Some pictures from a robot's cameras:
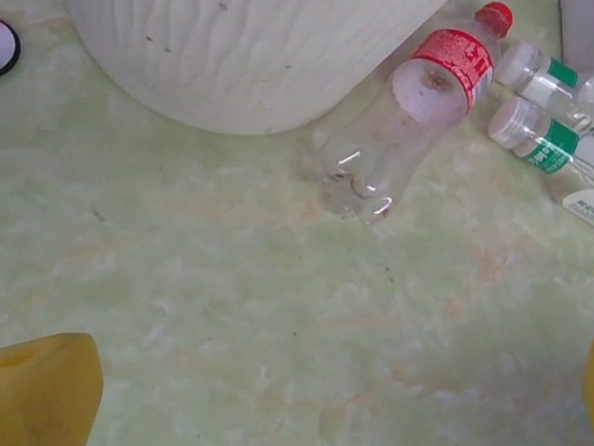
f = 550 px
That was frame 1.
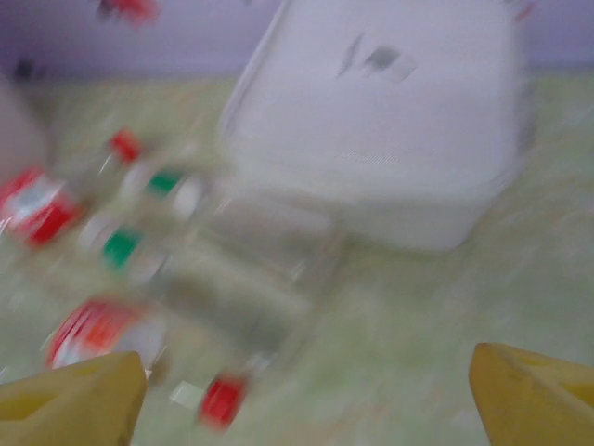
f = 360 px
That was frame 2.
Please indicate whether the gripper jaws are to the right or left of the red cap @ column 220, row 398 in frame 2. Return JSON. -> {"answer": "right"}
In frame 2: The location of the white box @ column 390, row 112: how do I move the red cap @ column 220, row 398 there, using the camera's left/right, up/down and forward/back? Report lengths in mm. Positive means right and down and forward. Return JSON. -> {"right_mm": 119, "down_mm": -195, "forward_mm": 47}
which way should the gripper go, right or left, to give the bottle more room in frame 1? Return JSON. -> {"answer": "left"}
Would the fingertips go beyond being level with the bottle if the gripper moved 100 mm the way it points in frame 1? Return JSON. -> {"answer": false}
